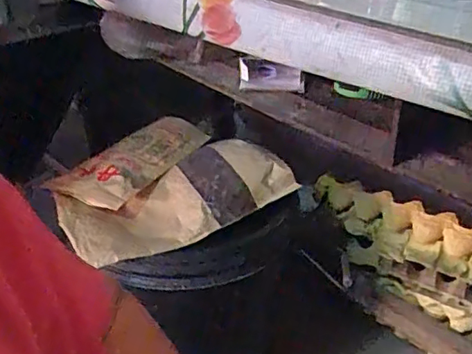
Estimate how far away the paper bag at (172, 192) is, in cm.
81.3
